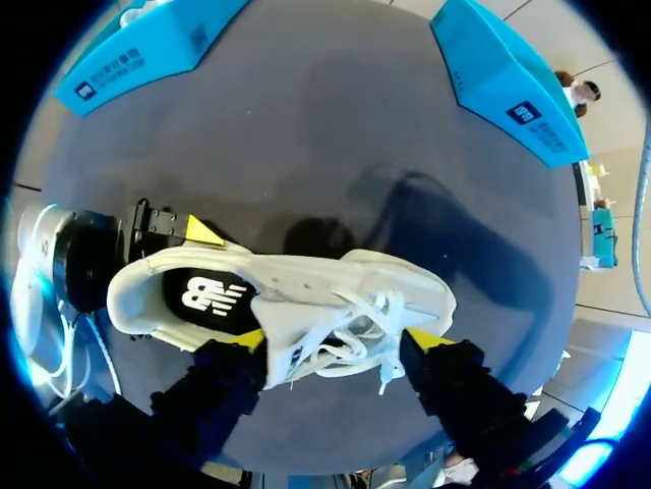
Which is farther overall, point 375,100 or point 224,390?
point 375,100

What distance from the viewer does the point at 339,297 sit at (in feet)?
0.42

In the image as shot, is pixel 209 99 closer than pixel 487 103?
Yes

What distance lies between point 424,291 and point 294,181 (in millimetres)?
160

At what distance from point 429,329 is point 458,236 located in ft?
0.44

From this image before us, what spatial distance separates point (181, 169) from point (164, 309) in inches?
5.90

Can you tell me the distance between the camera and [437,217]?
0.24 metres

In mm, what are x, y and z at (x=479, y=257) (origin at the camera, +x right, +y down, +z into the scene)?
(192, 9, 251)

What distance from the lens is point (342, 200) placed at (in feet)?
0.70

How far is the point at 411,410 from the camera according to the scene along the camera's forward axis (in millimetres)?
239

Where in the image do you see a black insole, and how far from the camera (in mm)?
(208,297), 155 mm

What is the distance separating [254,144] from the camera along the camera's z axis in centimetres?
19.5

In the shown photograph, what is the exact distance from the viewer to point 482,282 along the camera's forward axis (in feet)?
0.83

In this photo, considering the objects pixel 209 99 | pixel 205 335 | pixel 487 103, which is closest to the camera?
pixel 205 335

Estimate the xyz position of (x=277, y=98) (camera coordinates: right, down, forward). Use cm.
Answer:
(-7.4, -17.8, 19.7)

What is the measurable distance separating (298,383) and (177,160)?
0.958ft

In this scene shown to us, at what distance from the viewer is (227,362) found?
75mm

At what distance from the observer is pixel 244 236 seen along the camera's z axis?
19.6 centimetres
